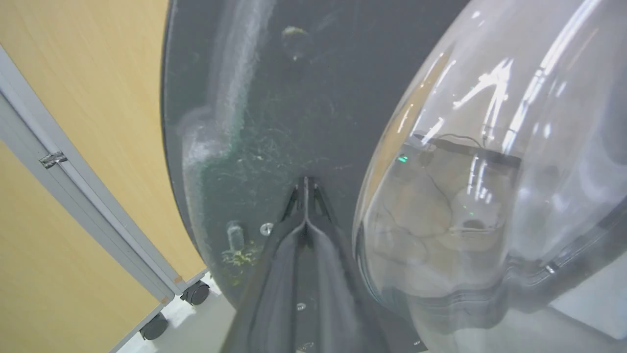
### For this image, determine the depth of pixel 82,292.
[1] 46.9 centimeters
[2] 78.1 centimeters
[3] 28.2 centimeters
[1] 46.9 centimeters

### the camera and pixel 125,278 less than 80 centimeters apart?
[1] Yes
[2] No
[1] Yes

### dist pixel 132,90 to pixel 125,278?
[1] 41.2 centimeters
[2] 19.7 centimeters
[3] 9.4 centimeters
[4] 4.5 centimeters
[1] 41.2 centimeters

